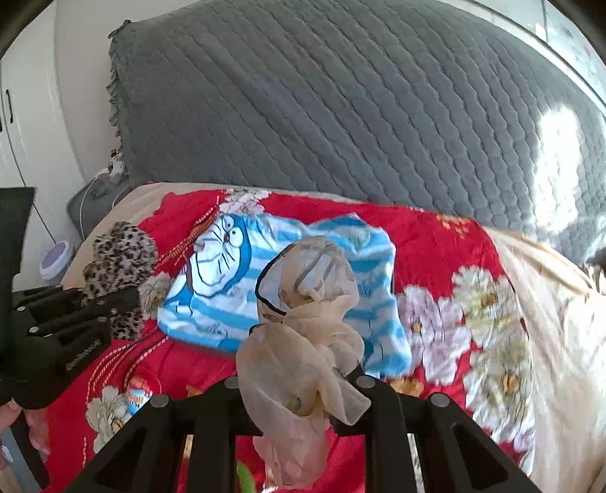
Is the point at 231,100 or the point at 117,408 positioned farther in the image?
the point at 231,100

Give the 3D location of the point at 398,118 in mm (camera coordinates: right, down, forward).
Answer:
(225, -308, 500)

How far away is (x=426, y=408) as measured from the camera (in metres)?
0.063

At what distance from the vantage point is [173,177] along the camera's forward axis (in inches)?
22.47

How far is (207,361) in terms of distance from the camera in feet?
0.952

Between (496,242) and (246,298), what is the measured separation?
1.769ft

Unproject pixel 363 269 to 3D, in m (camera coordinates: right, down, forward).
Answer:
(0.094, 0.035, 0.374)

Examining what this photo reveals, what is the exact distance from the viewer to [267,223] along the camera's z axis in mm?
424

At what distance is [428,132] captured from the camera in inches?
18.78

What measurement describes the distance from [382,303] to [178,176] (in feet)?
1.852

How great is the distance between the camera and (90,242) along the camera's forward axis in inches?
18.34

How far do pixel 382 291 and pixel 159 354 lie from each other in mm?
333

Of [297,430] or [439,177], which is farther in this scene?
[439,177]

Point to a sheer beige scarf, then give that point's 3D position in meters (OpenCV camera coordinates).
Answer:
(307, 324), at (0.002, 0.029, 0.089)

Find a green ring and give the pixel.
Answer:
(245, 488)

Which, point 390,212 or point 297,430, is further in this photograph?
point 390,212

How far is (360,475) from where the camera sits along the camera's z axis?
0.175 meters

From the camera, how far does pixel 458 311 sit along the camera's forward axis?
31.6 centimetres

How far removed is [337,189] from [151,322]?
1.721 ft
